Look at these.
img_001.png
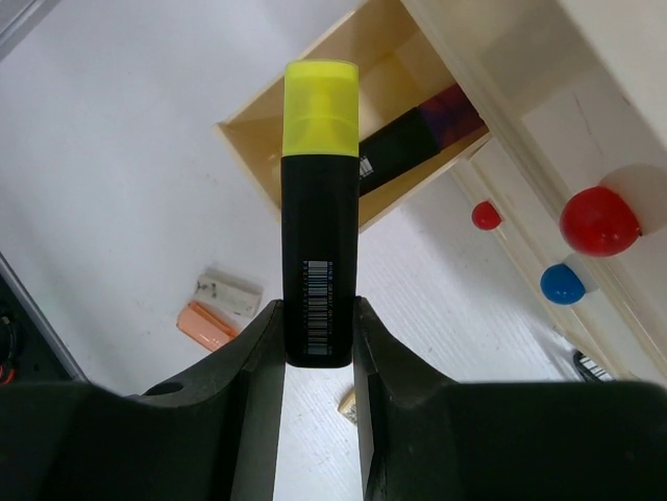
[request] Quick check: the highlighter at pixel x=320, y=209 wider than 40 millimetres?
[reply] No
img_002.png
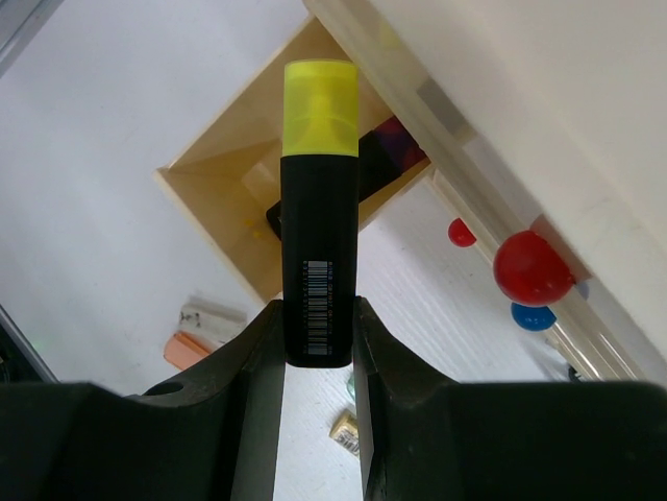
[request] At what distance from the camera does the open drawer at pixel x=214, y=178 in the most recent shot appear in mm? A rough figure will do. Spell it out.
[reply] Two hundred three millimetres
